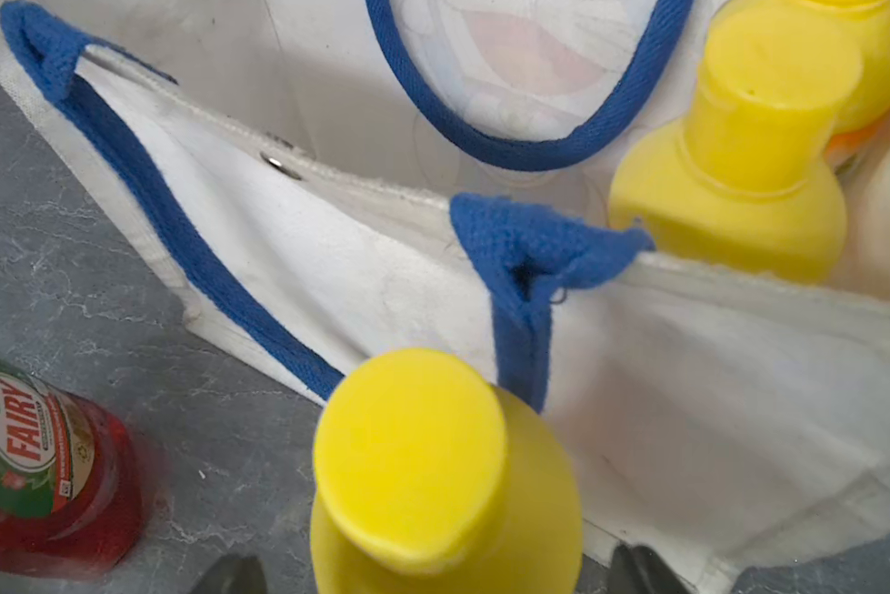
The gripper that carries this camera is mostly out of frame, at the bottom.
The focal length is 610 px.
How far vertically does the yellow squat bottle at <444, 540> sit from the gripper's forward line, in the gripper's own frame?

up: 0.8 inches

